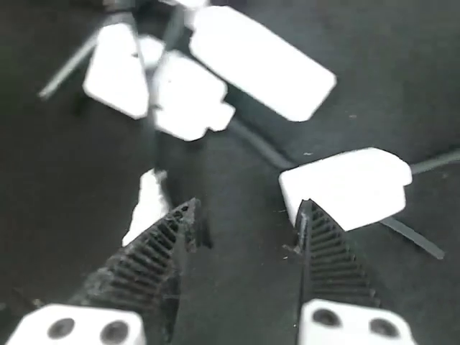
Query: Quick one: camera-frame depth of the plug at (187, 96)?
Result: 13 cm
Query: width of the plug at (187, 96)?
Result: 3 cm
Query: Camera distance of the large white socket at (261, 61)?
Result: 12 cm
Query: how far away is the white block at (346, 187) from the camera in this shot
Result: 14 cm
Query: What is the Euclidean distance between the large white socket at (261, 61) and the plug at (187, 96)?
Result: 3 cm
